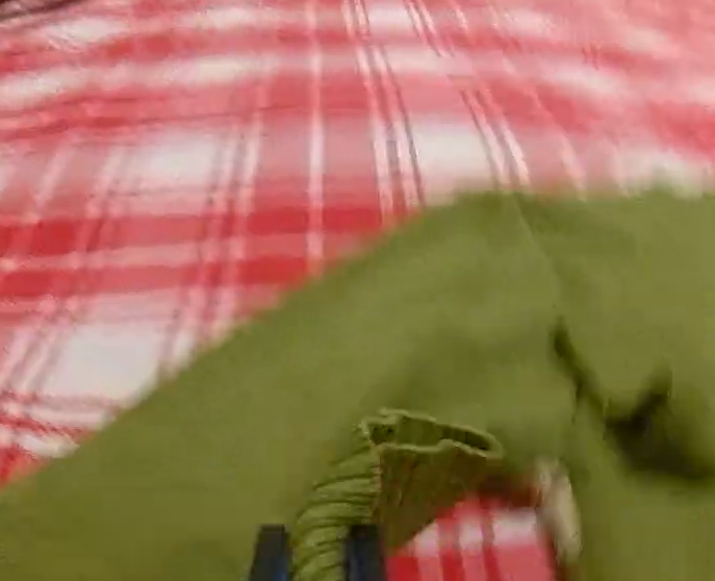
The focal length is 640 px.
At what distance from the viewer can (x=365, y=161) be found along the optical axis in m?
0.370

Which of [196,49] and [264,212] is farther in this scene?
[196,49]

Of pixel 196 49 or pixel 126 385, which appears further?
pixel 196 49

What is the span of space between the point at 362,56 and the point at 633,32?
390 mm

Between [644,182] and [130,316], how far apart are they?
31.6cm

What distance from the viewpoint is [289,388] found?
210 millimetres

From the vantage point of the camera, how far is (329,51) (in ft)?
1.722

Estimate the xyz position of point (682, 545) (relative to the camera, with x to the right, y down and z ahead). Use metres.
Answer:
(0.109, 0.080, 0.178)

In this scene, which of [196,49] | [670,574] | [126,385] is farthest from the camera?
[196,49]

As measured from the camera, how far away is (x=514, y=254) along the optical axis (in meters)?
0.296

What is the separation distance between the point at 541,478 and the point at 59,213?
281mm

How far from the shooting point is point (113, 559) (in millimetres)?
159

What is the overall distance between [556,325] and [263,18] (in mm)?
496

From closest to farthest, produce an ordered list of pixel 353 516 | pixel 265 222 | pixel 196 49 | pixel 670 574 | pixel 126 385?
pixel 353 516
pixel 670 574
pixel 126 385
pixel 265 222
pixel 196 49

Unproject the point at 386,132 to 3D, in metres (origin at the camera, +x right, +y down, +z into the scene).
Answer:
(0.019, -0.102, 0.401)

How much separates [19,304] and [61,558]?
148mm

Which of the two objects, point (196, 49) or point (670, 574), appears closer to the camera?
point (670, 574)

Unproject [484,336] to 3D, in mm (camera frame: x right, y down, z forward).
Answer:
(49, 17, 243)

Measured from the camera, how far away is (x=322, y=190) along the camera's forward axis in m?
0.344

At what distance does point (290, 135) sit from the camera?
39.4 centimetres

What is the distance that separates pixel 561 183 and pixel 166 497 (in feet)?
0.946

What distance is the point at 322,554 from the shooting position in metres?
0.107

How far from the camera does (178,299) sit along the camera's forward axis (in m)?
0.273
